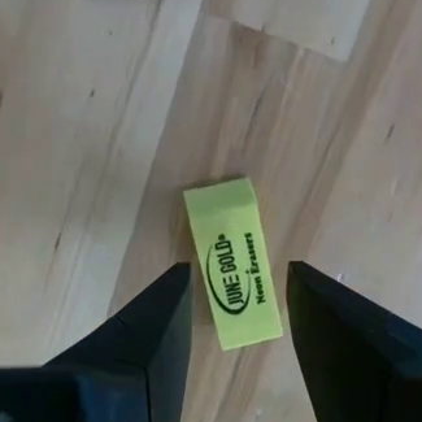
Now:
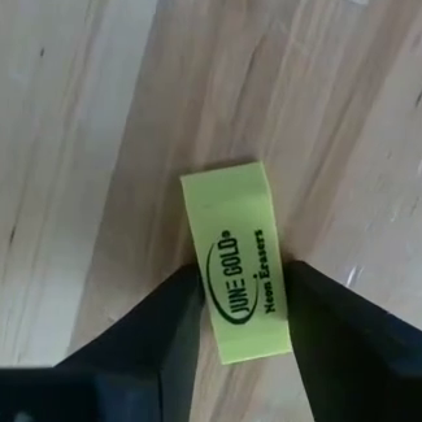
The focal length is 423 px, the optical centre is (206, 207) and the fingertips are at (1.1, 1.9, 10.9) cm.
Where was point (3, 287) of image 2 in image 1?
[47, 286]
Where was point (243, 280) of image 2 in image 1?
[237, 275]
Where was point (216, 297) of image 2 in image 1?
[215, 291]
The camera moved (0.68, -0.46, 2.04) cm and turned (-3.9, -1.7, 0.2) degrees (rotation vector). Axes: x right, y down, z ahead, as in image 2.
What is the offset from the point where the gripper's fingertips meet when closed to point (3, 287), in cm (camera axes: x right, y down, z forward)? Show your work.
Same point in image 1: (47, 286)
Lens distortion: small
Without the rotation = (47, 286) rotated by (3.9, 1.7, -0.2) degrees = (63, 256)
Disparity in x = 63 - 3 = 60 px
Pixels from centre = 63 - 206 = -143 px
Depth = (focal length · move right - pixels from centre · move ahead) / disparity = (423 · 0.68 - (-143) · 2.04) / 60 = (287.64 - (-291.72)) / 60 = 579.36 / 60 = 9.7 cm
Right of the camera = (x - centre x) · depth / focal length = (3 - 206) · 9.7 / 423 = -4.7 cm
Down from the camera = (y - centre y) · depth / focal length = (287 - 207) · 9.7 / 423 = 1.8 cm
From the fingertips = (right, down, depth) - fingertips = (-4.7, 1.8, 9.7) - (1.1, 1.9, 10.9) = (-5.8, -0.1, -1.2) cm
Would the fingertips close on that exact spot? no
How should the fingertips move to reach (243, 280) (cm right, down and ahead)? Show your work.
Same point in image 1: (237, 275)
Lens distortion: small
Without the rotation = (237, 275) rotated by (3.9, 1.7, -0.2) degrees = (250, 246)
Disparity in y = 246 - 280 = -34 px
Pixels from centre = 246 - 207 = 39 px
Depth = (focal length · move down - pixels from centre · move ahead) / disparity = (423 · (-0.46) - 39 · 2.04) / (-34) = (-194.58 - 79.56) / (-34) = -274.14 / (-34) = 8.1 cm
Right of the camera = (x - centre x) · depth / focal length = (243 - 206) · 8.1 / 423 = 0.7 cm
Down from the camera = (y - centre y) · depth / focal length = (280 - 207) · 8.1 / 423 = 1.4 cm
From the fingertips = (right, down, depth) - fingertips = (0.7, 1.4, 8.1) - (1.1, 1.9, 10.9) = (-0.4, -0.5, -2.8) cm
Would the fingertips close on that exact spot? maybe
